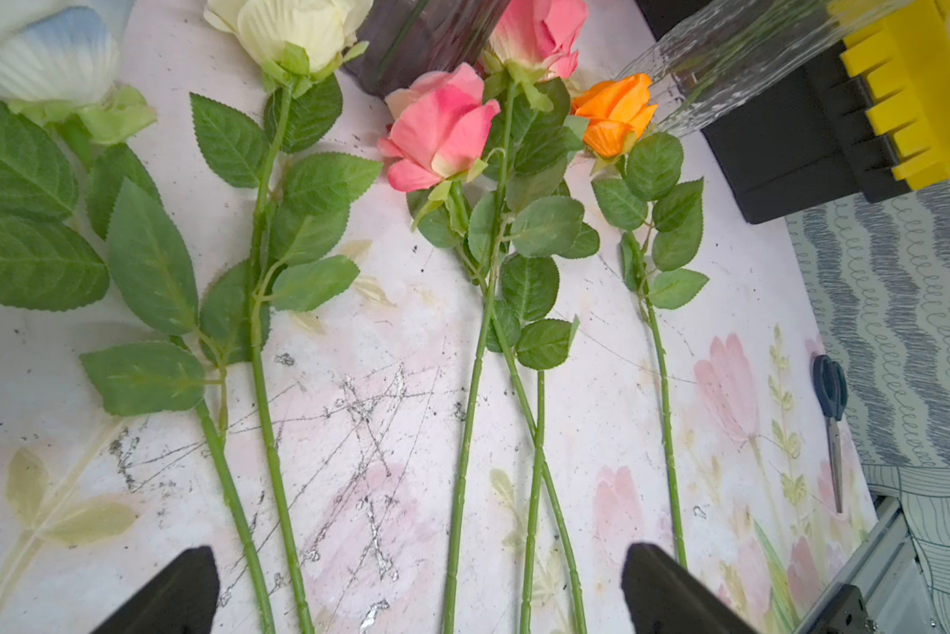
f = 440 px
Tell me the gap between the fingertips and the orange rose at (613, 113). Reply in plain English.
Distance from the claw tips to the orange rose at (613, 113) is estimated at 14.3 in.

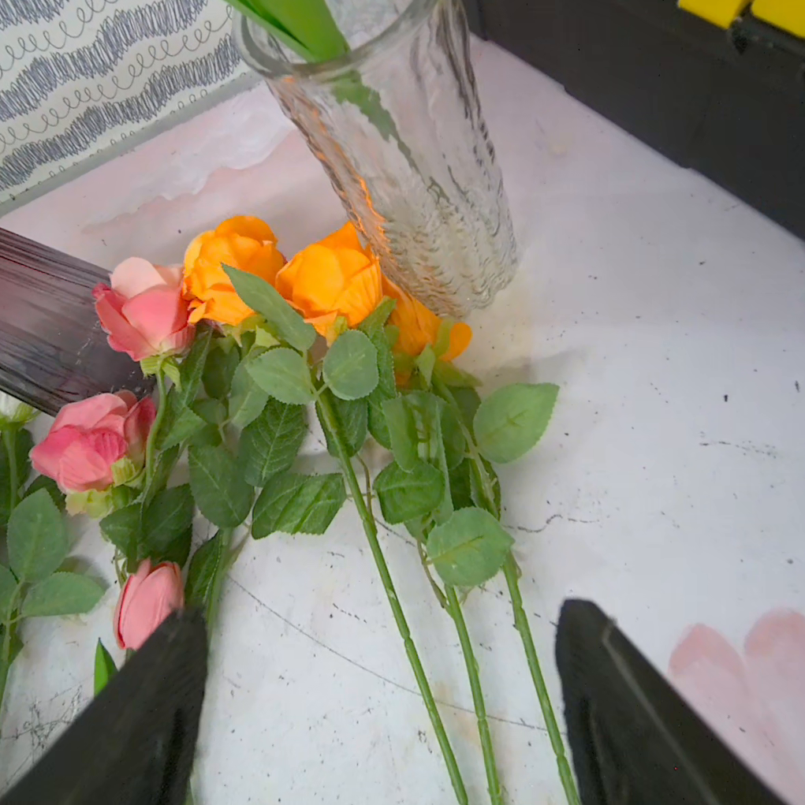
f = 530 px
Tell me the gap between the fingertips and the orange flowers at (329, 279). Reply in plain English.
Distance from the claw tips to the orange flowers at (329, 279) is estimated at 8.0 in.

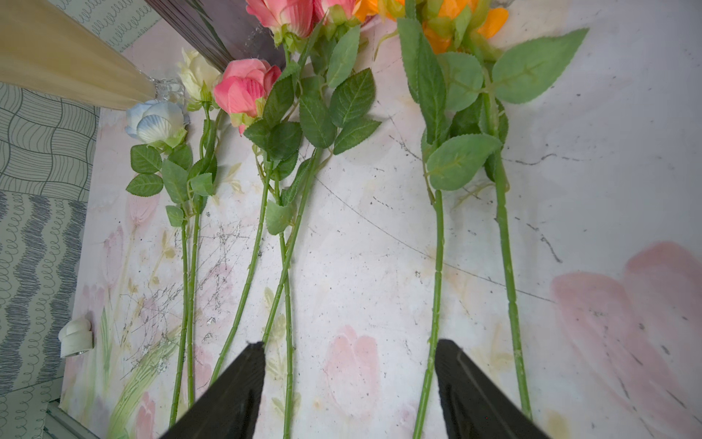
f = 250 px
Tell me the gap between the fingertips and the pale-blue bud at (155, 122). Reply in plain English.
Distance from the claw tips to the pale-blue bud at (155, 122) is estimated at 16.1 in.

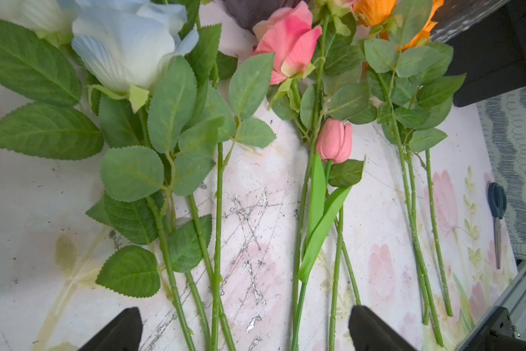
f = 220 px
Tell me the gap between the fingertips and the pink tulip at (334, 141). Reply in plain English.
Distance from the claw tips to the pink tulip at (334, 141) is estimated at 7.4 in.

